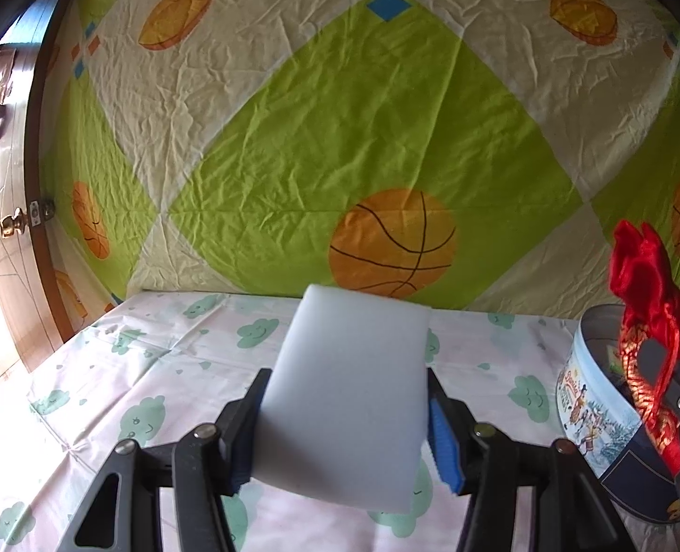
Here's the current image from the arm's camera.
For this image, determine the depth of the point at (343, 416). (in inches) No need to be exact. 3 inches.
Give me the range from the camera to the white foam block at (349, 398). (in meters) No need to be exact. 0.09 meters.
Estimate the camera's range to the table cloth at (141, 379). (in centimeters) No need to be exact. 23 centimeters.
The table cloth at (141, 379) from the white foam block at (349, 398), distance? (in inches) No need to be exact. 10 inches.
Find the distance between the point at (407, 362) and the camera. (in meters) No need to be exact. 0.10 meters.
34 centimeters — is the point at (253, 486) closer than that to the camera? Yep.
